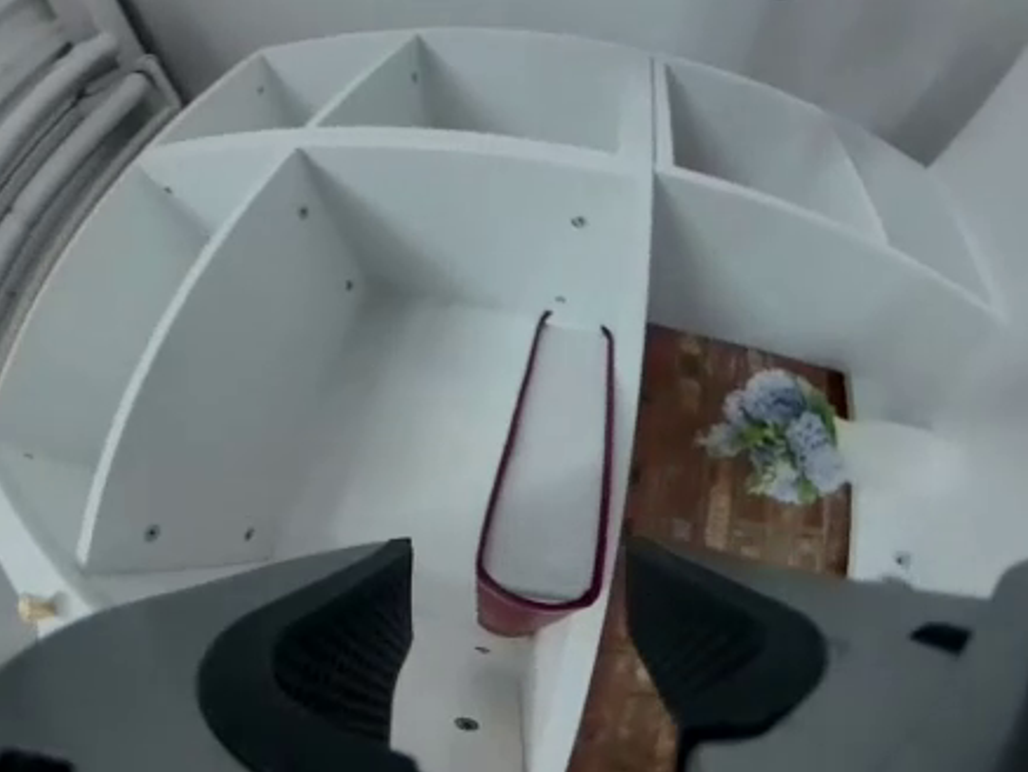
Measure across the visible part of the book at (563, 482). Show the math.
True span ≈ 4.8 cm
Opposite edges: (500, 468), (612, 493)
Apparent span = √((612 - 500)² + (493 - 468)²) = 115 px
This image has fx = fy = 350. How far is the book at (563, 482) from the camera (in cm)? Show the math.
Distance = focal length × true span / apparent span = 350 × 4.8 / 115 = 14.6 cm
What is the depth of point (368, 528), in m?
0.37
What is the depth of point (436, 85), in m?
0.46
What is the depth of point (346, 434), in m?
0.41
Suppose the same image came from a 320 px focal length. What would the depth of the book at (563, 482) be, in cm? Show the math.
Distance = focal length × true span / apparent span = 320 × 4.8 / 115 = 13.4 cm
